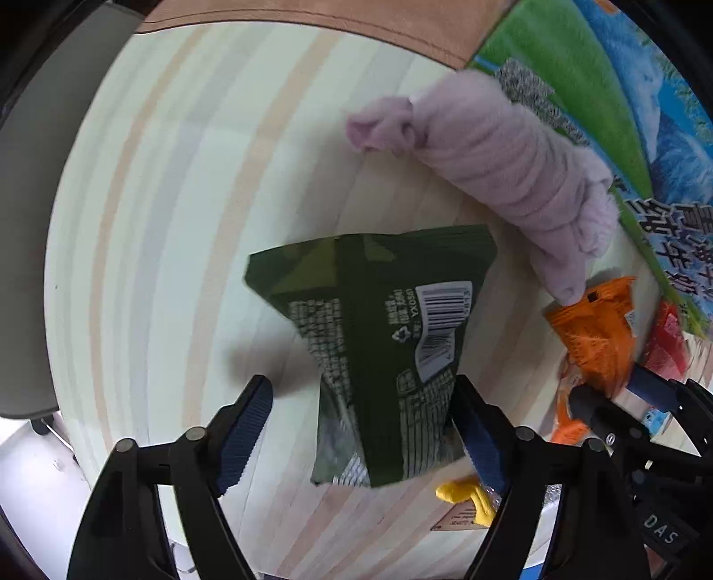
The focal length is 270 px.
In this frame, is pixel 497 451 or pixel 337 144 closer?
pixel 497 451

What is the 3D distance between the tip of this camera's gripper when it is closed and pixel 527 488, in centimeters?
9.7

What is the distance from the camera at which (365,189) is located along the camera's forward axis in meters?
0.09

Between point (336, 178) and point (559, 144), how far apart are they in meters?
0.10

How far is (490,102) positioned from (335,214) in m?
0.07

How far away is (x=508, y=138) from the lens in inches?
2.98

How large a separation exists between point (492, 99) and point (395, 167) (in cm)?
4.9

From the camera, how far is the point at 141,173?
7.5cm

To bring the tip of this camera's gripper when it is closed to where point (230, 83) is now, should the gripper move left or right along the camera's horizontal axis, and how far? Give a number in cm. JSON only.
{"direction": "left", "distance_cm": 4.9}

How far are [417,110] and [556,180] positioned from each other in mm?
61

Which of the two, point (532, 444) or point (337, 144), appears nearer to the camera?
point (532, 444)

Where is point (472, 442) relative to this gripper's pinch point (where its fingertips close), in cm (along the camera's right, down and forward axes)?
(3.7, 1.0, -5.6)

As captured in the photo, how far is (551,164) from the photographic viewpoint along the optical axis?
78 mm

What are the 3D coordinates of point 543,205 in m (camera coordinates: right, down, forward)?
(0.071, -0.037, 0.083)

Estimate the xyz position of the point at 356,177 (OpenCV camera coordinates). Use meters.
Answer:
(-0.001, -0.042, 0.086)

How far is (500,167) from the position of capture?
79mm

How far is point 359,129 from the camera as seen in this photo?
7.6cm

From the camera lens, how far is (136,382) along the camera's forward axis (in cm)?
9.5

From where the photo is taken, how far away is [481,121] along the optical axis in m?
0.07

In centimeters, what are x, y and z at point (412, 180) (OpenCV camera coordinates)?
(1.9, -4.3, 8.8)

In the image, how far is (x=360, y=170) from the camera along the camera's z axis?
0.279ft

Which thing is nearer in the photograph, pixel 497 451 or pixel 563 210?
pixel 497 451
